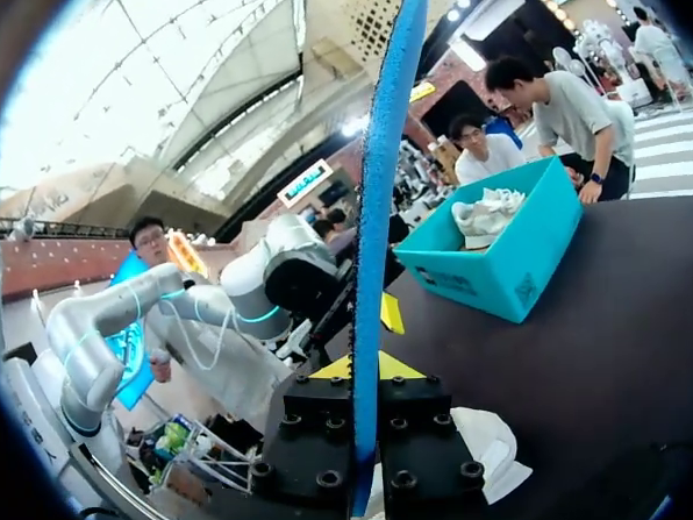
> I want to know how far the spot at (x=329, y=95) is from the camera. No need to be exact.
5.4 m
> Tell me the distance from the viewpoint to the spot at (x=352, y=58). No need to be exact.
4.8 m
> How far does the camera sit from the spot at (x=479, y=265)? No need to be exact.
0.3 m
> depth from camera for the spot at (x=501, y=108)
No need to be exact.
4.7 m
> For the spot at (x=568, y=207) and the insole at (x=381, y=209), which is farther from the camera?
the spot at (x=568, y=207)
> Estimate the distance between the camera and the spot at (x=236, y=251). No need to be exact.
7.2 m
